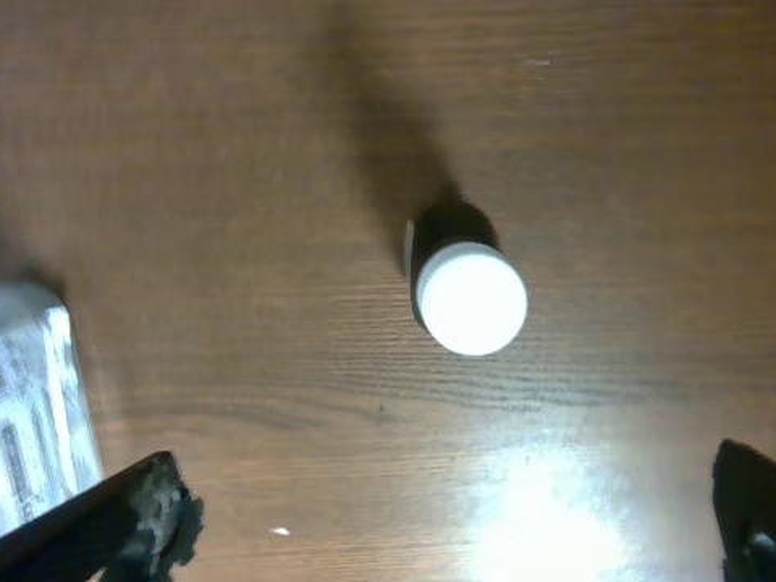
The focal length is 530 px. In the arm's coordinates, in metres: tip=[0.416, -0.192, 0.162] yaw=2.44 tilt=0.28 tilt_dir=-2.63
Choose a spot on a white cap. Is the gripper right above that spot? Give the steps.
White cap: at (472, 299)
Where the gripper would land: (395, 302)
Gap right in the image ≈ 0.018 m
Gap up in the image ≈ 0.023 m
Image right, in the arm's axes = (cos(yaw), sin(yaw)) = (cos(2.44), sin(2.44)) = (-0.764, 0.645)
Image up, in the arm's axes = (-sin(yaw), cos(yaw)) = (-0.645, -0.764)
Move = gap right · image right + gap up · image up = 0.018 · (-0.764, 0.645) + 0.023 · (-0.645, -0.764) = (-0.029, -0.006) m
New position = tip + move = (0.416, -0.192) + (-0.029, -0.006) = (0.387, -0.198) m
Distance to move = √((-0.029)² + (-0.006)²) = 0.030 m
Lined up (within 0.02 m)? 0.030 ≥ 0.02, so no
